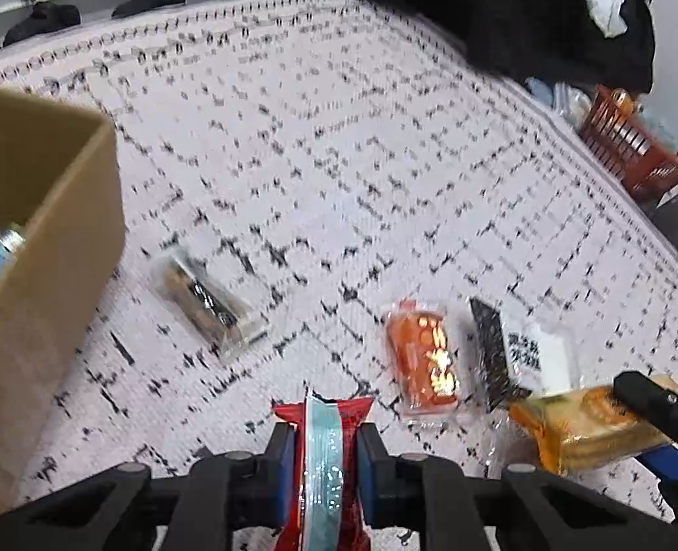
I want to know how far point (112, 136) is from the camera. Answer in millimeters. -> 157 millimeters
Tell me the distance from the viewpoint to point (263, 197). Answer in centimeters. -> 28.2 centimeters
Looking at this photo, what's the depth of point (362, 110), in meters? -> 0.366 meters
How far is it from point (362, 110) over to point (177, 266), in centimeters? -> 21.4 centimeters
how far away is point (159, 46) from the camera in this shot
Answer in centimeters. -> 33.8 centimeters
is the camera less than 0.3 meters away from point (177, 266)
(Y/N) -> Y
